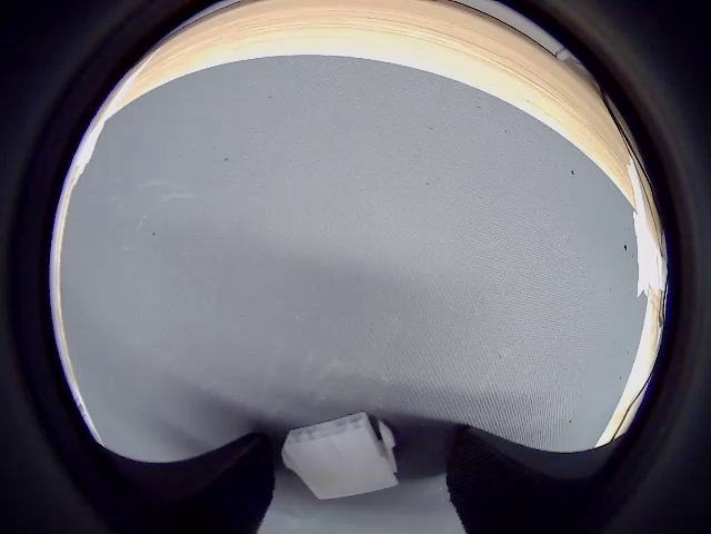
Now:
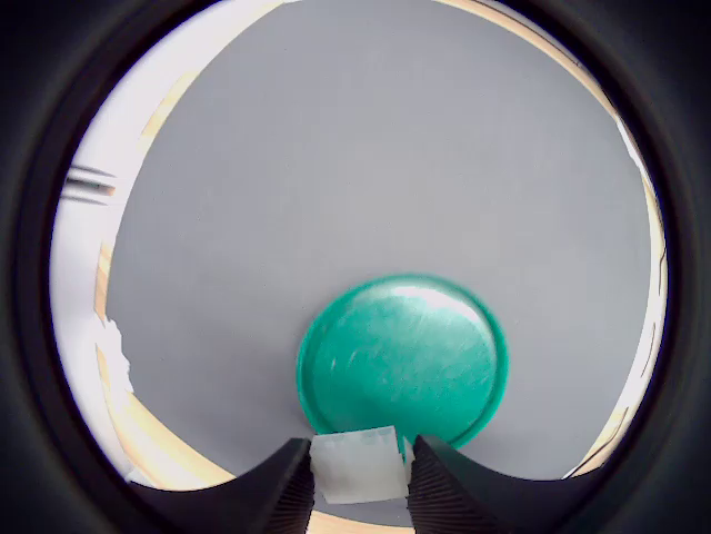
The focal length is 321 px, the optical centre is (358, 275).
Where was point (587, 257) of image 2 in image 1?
out of view
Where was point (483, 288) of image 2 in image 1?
out of view
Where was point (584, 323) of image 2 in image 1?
out of view
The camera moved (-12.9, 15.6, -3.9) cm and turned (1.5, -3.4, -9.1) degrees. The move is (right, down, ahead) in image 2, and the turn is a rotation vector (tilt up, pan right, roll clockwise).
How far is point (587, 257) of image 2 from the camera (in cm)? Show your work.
In image 1: out of view, so can't triangulate
Depth by eye ~ 11.4 cm
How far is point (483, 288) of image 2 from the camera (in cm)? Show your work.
In image 1: out of view, so can't triangulate
Depth by eye ~ 11.9 cm
